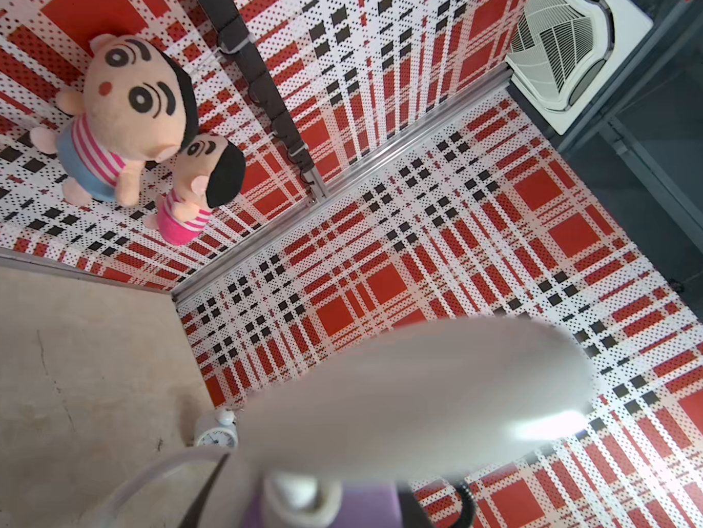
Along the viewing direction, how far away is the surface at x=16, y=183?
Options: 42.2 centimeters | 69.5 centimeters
42.2 centimeters

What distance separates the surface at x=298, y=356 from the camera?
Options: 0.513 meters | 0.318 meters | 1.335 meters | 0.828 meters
0.828 meters

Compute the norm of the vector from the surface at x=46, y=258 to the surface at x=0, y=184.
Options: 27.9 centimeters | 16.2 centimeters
16.2 centimeters

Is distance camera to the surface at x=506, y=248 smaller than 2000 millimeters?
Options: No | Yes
Yes

